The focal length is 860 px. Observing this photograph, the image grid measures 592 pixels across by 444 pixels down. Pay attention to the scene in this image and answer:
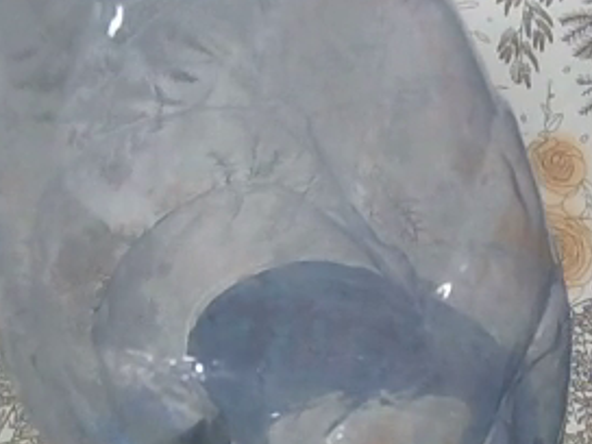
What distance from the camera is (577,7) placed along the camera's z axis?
0.424 metres

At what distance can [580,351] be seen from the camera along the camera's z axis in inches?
13.82

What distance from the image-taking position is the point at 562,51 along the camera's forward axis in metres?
0.413

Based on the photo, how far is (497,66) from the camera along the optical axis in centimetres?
40.9

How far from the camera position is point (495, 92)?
40.7 centimetres

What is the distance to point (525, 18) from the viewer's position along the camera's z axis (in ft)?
1.381

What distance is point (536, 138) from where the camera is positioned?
1.290 feet

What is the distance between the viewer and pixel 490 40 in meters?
0.415

